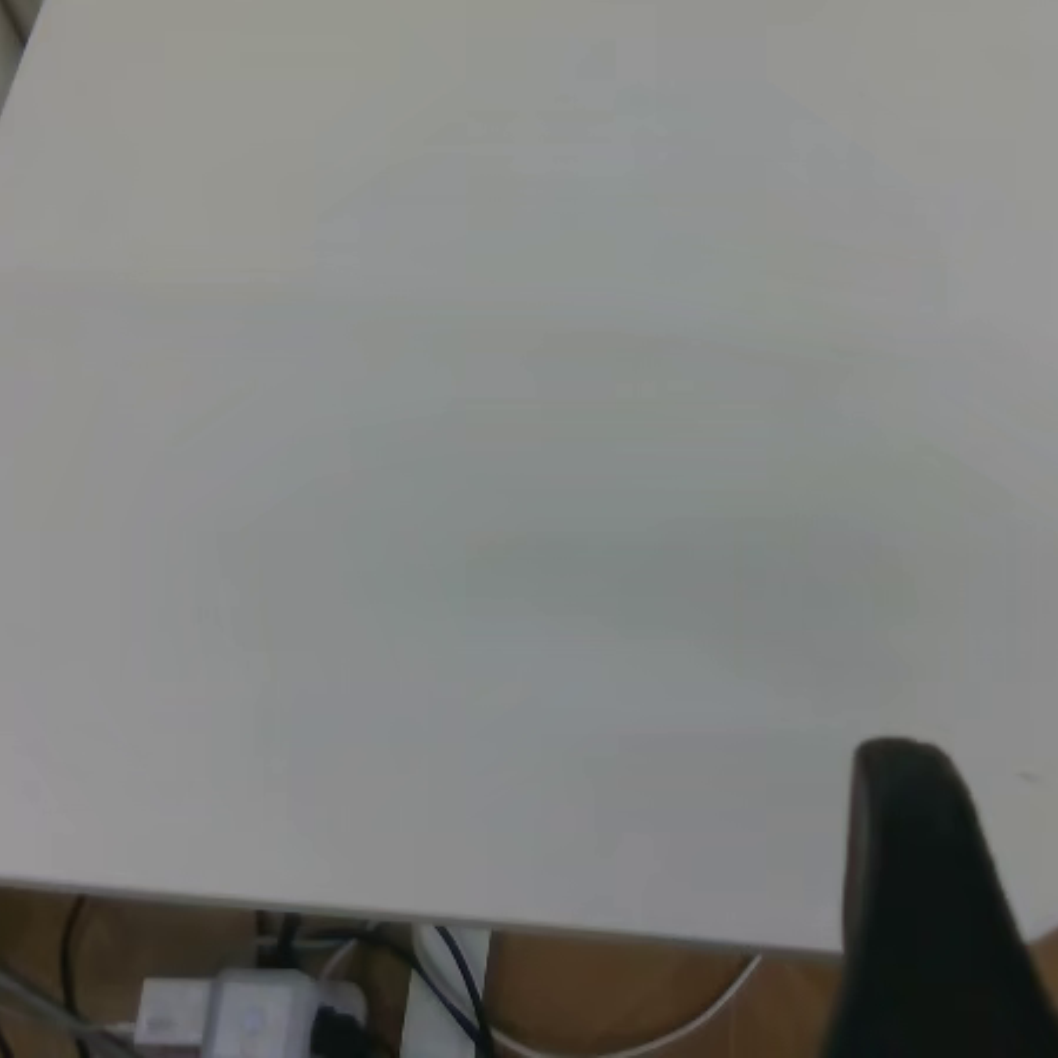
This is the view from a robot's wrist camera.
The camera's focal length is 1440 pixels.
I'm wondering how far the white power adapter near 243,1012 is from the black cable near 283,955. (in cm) 10.0 cm
